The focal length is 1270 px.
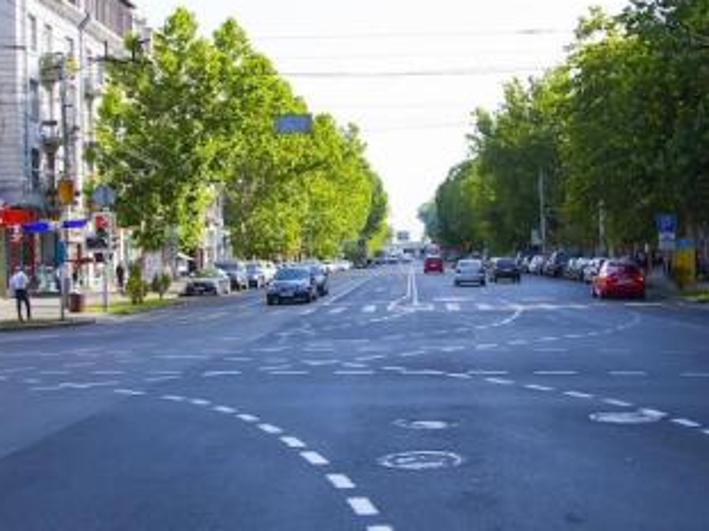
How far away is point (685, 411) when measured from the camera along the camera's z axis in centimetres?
1371

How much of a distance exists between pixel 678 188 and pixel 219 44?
28983 millimetres

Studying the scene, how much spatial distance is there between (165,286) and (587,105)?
2049 cm

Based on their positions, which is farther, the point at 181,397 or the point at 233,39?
the point at 233,39

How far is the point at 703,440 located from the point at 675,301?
122 ft

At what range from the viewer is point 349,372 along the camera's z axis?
19.1 m

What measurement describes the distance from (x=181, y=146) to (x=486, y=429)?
46.9 metres

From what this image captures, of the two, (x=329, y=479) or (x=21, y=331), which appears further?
(x=21, y=331)

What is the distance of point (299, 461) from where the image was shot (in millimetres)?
10704

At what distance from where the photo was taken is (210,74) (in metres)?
59.5

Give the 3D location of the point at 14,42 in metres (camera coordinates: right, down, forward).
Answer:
(-14.53, -9.56, 53.97)

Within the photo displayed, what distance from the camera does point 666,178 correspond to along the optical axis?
41298 mm

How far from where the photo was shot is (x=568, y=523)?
814 centimetres

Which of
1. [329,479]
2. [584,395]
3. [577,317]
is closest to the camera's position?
[329,479]

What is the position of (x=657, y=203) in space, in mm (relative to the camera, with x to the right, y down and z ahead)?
(11984, -2441, 50166)

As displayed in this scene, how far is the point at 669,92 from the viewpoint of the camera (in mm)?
41510

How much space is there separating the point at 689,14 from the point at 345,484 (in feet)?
87.3

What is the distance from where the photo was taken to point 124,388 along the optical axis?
1762 cm

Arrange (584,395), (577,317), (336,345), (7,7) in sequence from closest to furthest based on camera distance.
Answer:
(584,395), (336,345), (577,317), (7,7)

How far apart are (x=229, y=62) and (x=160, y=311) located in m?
17.6

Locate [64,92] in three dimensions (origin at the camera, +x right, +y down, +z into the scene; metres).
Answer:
(-12.77, -7.65, 55.73)

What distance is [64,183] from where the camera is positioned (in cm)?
4100

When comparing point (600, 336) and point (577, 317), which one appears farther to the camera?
point (577, 317)
